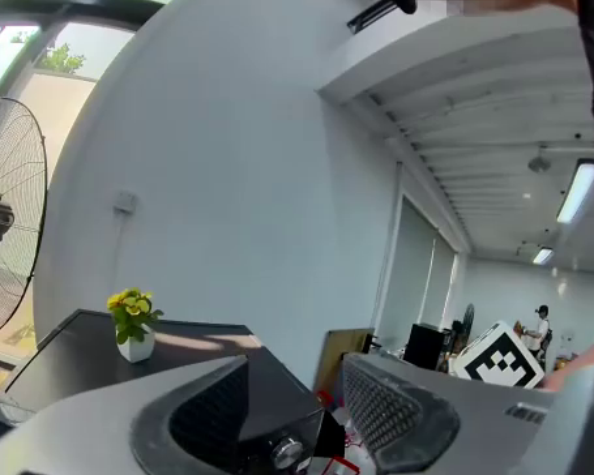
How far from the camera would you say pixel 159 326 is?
0.504 m

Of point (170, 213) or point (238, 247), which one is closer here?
point (170, 213)

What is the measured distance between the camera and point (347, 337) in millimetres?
1481

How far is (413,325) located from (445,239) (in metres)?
2.539

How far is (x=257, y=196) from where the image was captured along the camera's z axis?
1055 mm

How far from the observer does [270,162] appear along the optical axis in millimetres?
1098

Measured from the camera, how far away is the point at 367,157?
163.8 centimetres

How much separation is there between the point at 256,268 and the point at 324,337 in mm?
795

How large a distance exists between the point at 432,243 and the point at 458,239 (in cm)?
120.5

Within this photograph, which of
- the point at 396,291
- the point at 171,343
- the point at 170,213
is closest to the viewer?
the point at 171,343

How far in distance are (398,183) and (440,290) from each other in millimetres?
3126

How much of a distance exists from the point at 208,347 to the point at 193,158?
83.0 centimetres

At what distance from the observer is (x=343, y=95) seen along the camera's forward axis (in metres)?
1.306

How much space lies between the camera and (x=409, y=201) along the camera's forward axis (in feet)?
8.124

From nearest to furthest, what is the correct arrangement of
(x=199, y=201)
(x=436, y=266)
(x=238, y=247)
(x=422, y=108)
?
1. (x=199, y=201)
2. (x=238, y=247)
3. (x=422, y=108)
4. (x=436, y=266)

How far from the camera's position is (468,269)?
393.3 centimetres

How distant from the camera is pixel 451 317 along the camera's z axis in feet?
12.545

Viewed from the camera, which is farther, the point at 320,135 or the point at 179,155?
the point at 320,135

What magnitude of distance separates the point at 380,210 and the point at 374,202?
4.90 inches

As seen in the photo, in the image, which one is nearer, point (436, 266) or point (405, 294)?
point (405, 294)

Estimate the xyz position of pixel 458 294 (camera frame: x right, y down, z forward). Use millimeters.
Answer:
(4017, 1293, 3903)

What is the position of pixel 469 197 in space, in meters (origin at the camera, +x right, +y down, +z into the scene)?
(2.595, -0.680, 2.426)

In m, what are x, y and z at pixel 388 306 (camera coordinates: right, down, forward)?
(1.154, 0.840, 2.229)
